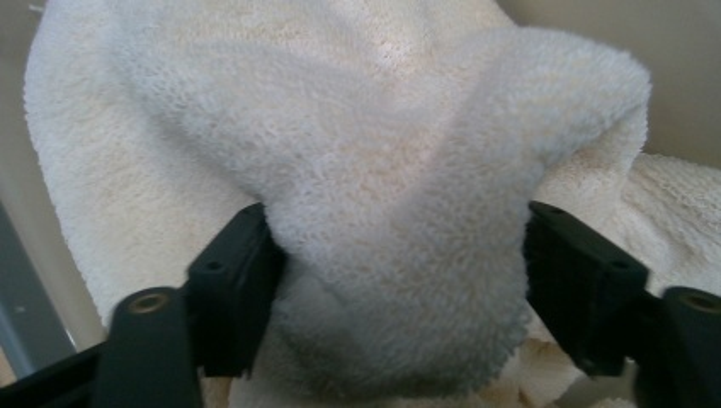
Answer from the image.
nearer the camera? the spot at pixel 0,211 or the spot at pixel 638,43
the spot at pixel 638,43
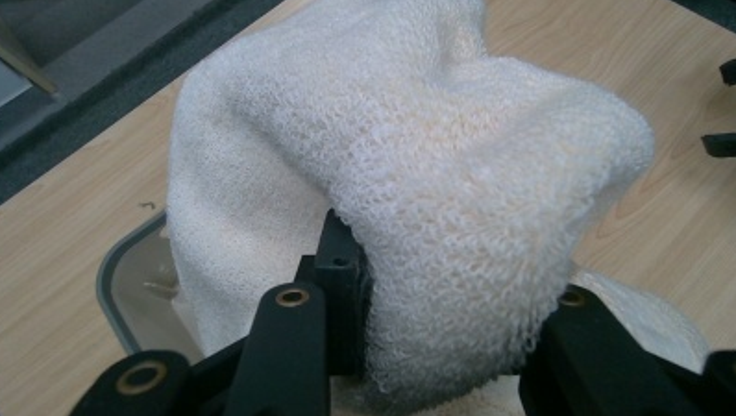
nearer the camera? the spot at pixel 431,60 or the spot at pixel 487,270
the spot at pixel 487,270
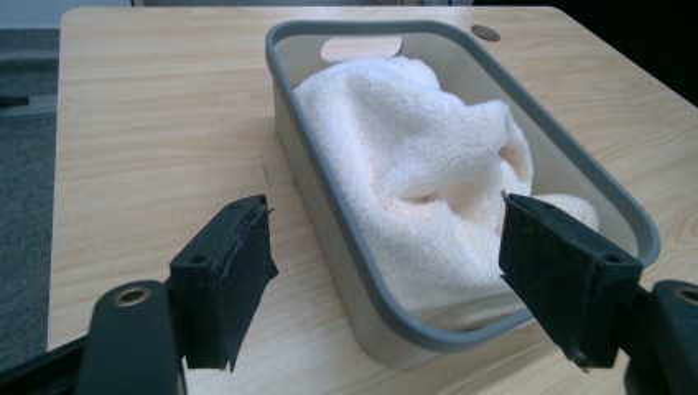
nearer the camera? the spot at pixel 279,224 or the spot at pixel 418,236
the spot at pixel 418,236
